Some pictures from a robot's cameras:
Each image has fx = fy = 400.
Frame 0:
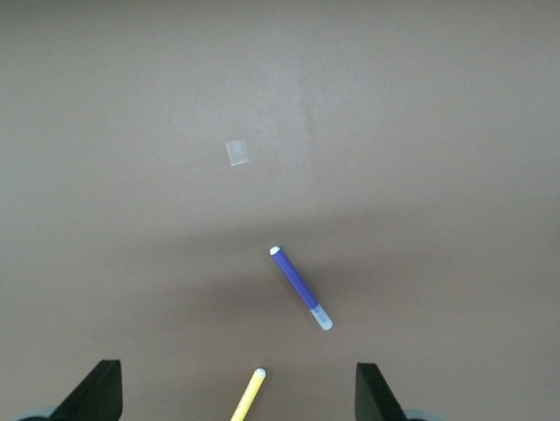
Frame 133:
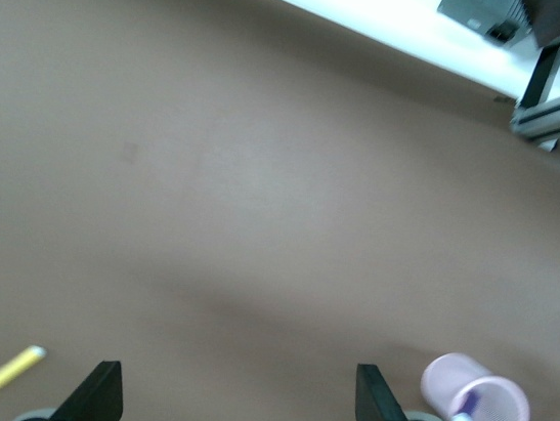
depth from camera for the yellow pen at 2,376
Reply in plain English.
Estimated at 52.0 centimetres.
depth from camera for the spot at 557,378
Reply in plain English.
56.9 centimetres, roughly.
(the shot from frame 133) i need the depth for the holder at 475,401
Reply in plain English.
The holder at 475,401 sits about 50.5 centimetres away.
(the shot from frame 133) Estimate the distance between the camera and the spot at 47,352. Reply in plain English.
I'd say 53.5 centimetres.
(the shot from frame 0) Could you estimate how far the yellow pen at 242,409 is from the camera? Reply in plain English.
Estimated at 53.6 centimetres.
